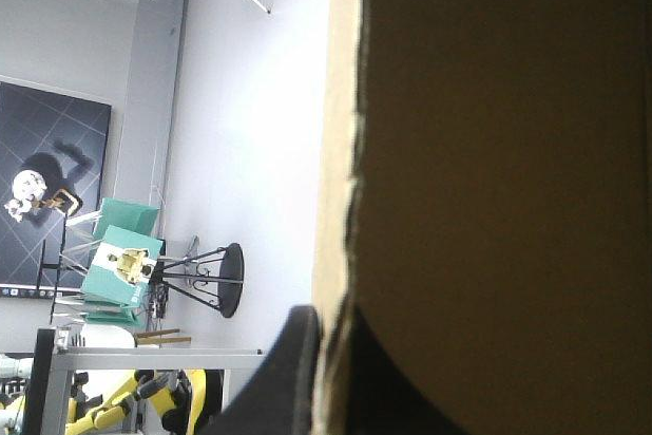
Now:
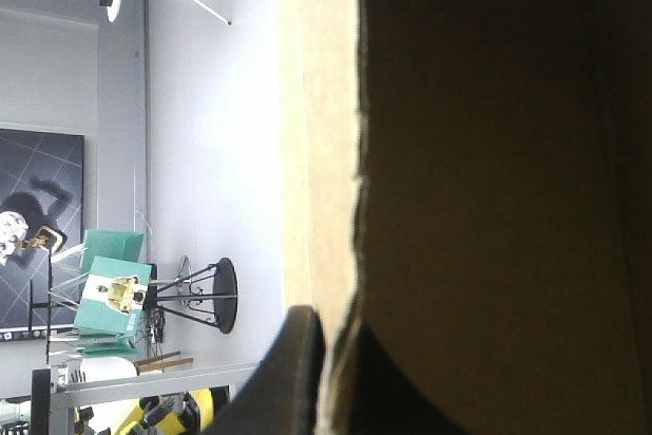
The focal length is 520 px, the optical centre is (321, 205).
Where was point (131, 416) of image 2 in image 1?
[125, 386]
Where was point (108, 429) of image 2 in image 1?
[100, 396]
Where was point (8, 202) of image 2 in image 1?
[31, 161]
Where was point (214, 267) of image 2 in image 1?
[223, 251]
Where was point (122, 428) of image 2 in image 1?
[115, 397]
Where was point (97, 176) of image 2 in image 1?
[119, 147]
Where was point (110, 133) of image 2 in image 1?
[137, 106]
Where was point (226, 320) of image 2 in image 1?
[228, 304]
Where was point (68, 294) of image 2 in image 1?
[77, 258]
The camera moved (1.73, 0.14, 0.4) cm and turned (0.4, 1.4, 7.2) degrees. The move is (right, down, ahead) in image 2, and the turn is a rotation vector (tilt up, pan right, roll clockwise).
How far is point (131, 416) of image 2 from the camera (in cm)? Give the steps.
In image 1: (125, 386)
Lens distortion: small
Without the rotation = (125, 386) rotated by (-0.4, -1.4, -7.2) degrees = (135, 416)
Disparity in x = 135 - 131 = 4 px, too small to triangulate
Estimated depth ≈ 325.0 cm
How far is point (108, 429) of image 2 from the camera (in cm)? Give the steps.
In image 1: (100, 396)
Lens distortion: small
Without the rotation = (100, 396) rotated by (-0.4, -1.4, -7.2) degrees = (111, 429)
Disparity in x = 111 - 108 = 3 px, too small to triangulate
Estimated depth ≈ 322.9 cm
